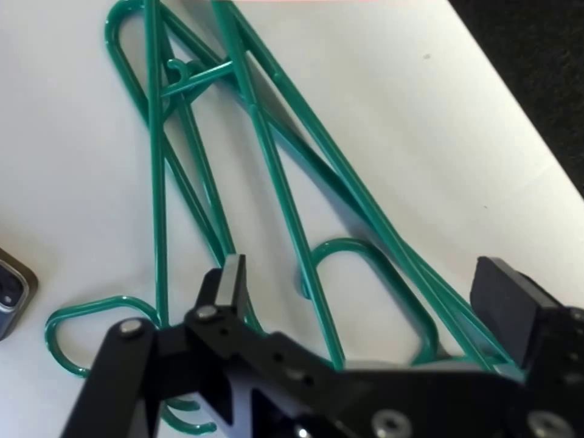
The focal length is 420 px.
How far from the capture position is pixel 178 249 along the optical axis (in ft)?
0.968

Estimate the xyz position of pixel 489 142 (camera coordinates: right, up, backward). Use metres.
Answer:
(0.116, 0.045, -0.250)

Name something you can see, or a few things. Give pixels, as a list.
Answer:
- hangers [337,164]

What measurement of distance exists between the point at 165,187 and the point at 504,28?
0.911 meters

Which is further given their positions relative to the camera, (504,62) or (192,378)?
(504,62)

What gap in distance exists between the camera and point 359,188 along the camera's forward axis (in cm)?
24.4

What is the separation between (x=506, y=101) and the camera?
243 millimetres

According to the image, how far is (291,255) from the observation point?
28.6cm

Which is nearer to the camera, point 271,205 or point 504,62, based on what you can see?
point 271,205

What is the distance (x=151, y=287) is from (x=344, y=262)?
0.144 meters

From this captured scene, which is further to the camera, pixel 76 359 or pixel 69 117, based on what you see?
pixel 76 359

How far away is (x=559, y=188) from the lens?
25.3 cm

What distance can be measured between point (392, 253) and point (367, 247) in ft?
0.054

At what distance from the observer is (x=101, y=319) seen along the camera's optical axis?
0.323m

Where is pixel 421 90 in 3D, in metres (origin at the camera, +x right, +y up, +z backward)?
(0.075, 0.075, -0.246)

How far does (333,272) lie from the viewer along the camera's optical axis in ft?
0.938

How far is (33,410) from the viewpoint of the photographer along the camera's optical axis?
36.1 cm
